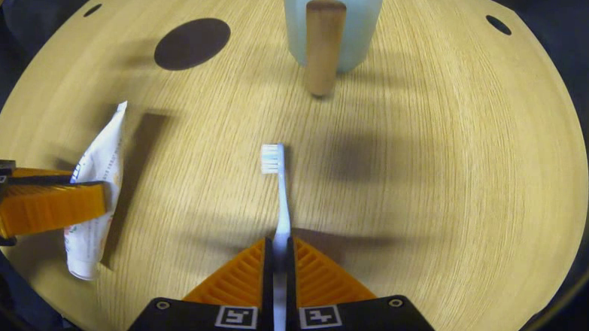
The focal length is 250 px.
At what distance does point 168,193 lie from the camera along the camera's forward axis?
153mm

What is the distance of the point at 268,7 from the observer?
0.693ft

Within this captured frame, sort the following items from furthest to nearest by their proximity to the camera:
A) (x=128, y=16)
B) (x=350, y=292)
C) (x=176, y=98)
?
(x=128, y=16) > (x=176, y=98) > (x=350, y=292)

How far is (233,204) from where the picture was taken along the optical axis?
15.0 centimetres

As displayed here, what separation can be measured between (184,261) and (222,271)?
0.054 meters

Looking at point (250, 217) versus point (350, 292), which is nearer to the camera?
point (350, 292)

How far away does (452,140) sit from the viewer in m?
0.158

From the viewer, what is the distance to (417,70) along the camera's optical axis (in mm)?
179

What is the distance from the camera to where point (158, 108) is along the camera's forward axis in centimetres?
17.5

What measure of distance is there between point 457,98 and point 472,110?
1.9 cm

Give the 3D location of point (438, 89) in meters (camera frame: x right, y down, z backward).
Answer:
(0.127, -0.069, -0.172)

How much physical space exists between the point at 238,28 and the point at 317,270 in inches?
9.53

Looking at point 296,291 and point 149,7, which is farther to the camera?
point 149,7

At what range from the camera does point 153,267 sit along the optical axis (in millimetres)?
137

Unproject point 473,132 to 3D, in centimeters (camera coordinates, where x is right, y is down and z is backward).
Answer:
(15.2, -2.6, -16.0)

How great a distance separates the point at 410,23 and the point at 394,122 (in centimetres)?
15.4

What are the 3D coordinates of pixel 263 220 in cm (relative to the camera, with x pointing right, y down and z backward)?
(-1.9, 3.9, -14.7)

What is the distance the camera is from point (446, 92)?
0.563ft

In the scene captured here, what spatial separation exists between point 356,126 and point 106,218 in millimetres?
195

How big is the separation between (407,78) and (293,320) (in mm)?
203

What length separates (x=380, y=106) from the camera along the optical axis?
168 millimetres

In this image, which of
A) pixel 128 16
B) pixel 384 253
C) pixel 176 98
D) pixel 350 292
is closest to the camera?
pixel 350 292
